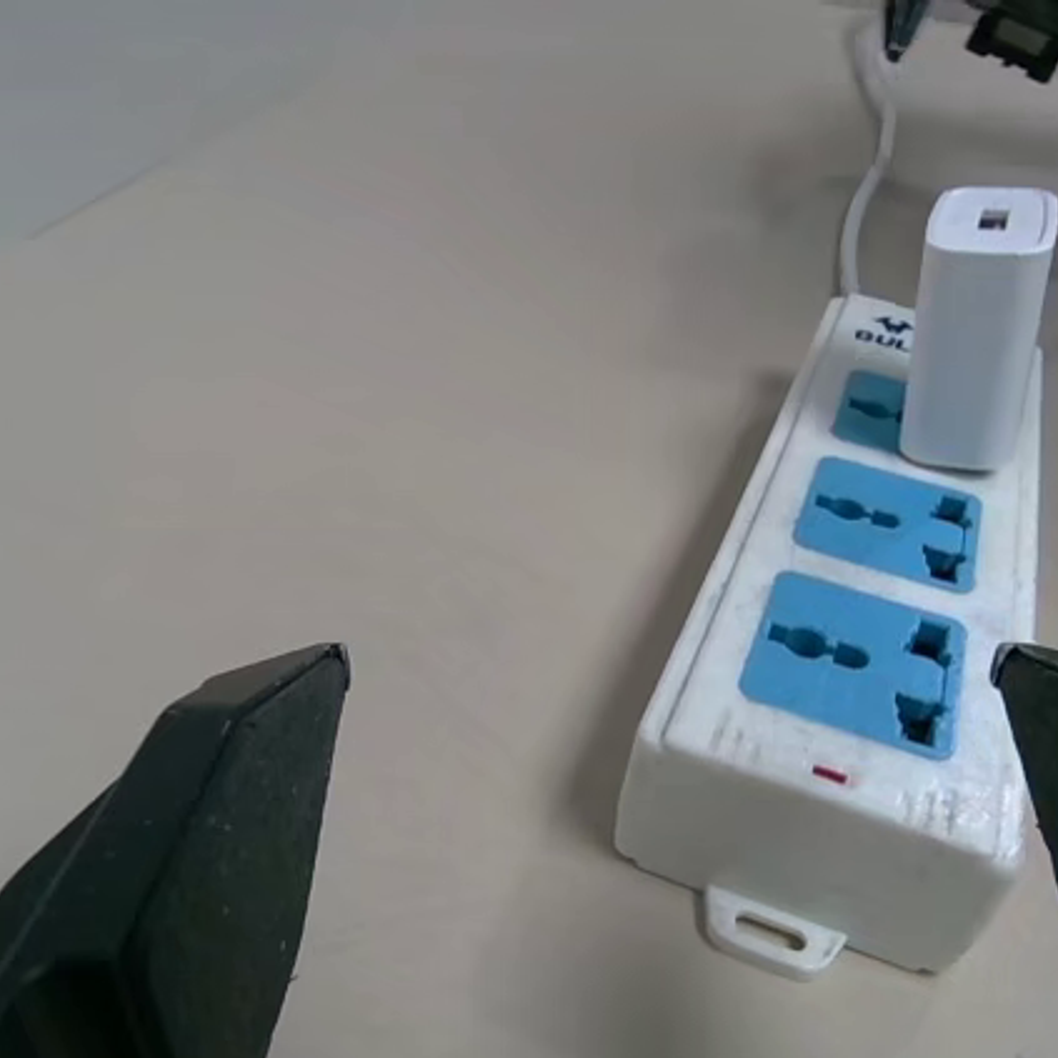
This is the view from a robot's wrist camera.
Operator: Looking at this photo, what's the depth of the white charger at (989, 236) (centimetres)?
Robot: 17.6cm
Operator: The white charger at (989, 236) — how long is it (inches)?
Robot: 2.2in
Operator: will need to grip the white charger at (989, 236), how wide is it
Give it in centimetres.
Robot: 2.2cm
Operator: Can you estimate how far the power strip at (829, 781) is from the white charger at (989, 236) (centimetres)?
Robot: 10.6cm
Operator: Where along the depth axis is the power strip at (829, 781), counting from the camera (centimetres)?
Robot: 14.0cm
